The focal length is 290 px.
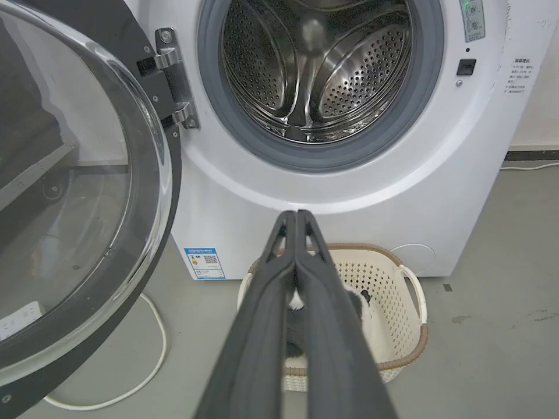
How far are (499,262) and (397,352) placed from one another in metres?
0.41

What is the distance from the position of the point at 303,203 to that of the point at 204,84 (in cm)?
25.4

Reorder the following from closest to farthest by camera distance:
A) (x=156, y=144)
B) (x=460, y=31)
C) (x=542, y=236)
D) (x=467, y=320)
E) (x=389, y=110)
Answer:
(x=156, y=144) → (x=460, y=31) → (x=389, y=110) → (x=467, y=320) → (x=542, y=236)

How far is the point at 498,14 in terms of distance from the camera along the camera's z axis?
309 mm

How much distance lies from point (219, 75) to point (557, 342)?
790 millimetres

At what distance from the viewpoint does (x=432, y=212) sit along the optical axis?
1.640 ft

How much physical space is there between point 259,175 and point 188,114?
0.15 metres

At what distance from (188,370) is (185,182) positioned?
14.28 inches

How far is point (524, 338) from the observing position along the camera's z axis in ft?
1.71

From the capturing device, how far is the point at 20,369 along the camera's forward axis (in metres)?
0.22

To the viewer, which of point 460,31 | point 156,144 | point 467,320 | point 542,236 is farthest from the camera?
point 542,236

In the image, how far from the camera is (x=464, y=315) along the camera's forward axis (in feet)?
1.89

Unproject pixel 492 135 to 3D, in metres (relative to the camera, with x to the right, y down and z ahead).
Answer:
(0.321, -0.111, 0.396)

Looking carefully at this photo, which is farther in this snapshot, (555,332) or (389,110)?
(555,332)

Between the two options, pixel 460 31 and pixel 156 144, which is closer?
pixel 156 144

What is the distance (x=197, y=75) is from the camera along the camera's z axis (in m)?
0.41

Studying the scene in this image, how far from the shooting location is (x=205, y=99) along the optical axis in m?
0.43

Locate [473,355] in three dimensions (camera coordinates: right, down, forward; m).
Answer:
(0.372, 0.283, 0.514)

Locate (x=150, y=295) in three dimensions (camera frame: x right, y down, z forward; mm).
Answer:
(-309, 208, 711)

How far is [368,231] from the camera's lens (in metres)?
0.54

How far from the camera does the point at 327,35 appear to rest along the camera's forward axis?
659mm

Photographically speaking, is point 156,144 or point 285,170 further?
point 285,170

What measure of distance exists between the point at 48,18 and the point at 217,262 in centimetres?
49.9
